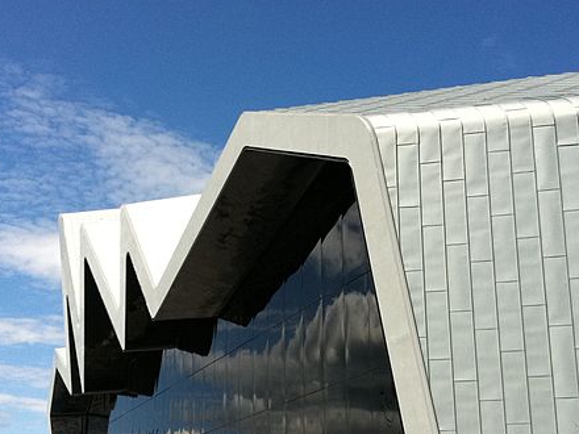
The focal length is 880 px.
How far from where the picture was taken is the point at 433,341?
17441 millimetres

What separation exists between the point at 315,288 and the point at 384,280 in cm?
599

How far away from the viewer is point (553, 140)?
59.7 feet

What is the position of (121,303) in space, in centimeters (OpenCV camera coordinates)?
(-651, 335, 3400)

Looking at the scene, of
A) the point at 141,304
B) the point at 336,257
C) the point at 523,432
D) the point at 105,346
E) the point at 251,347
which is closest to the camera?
the point at 523,432

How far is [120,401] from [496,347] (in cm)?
3142

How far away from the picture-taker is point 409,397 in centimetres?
1735

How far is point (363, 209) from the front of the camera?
1891 centimetres

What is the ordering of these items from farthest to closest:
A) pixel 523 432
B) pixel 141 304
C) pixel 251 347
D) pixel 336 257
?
pixel 141 304 → pixel 251 347 → pixel 336 257 → pixel 523 432

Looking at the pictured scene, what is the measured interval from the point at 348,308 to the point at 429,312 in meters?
4.68

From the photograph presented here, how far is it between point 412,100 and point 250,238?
286 inches

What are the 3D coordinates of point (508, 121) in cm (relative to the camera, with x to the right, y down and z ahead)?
(456, -198, 1854)

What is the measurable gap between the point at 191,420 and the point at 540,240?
64.1 feet

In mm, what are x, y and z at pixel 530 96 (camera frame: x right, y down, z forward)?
(5333, -2652, 19714)

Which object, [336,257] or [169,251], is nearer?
[336,257]

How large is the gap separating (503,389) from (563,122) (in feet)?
18.5

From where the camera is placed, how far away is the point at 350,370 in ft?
71.2

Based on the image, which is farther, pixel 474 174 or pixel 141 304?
pixel 141 304

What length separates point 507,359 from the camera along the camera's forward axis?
1709 centimetres

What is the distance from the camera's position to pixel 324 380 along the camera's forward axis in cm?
2311

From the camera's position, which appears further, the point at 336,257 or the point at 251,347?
the point at 251,347

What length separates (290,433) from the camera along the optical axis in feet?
81.7

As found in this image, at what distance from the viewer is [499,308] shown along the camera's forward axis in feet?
57.1
